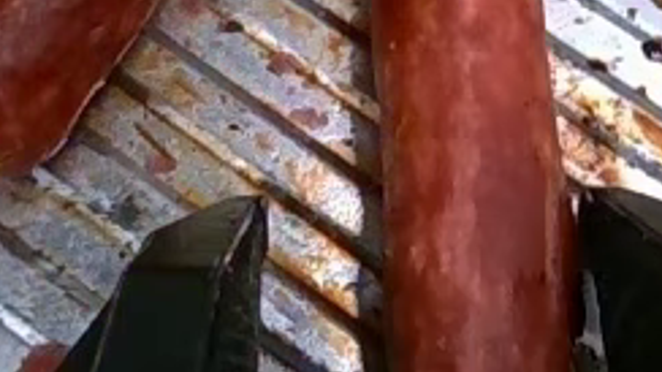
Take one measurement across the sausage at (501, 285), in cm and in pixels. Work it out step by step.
Actual size ≈ 1.8 cm
Opposite edges: (384, 289), (576, 283)
Size in pixels = √((576 − 384)² + (289 − 283)²) = 192 px
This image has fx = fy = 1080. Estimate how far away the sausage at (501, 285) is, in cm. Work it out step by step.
Depth = focal length × actual size / size in pixels = 1080 × 1.8 / 192 = 10.1 cm
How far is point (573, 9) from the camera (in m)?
0.125
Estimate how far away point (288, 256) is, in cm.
11.2
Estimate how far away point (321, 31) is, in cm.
11.9
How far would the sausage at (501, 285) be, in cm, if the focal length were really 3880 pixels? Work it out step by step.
Depth = focal length × actual size / size in pixels = 3880 × 1.8 / 192 = 36.4 cm
